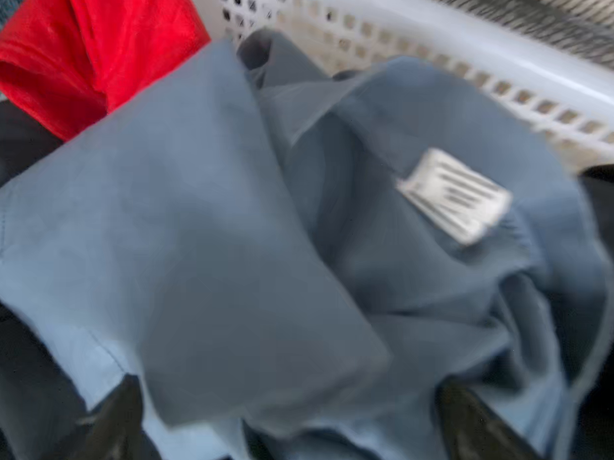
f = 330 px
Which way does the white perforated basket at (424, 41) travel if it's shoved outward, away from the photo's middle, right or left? right
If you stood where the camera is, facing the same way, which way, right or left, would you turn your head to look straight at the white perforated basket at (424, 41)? right
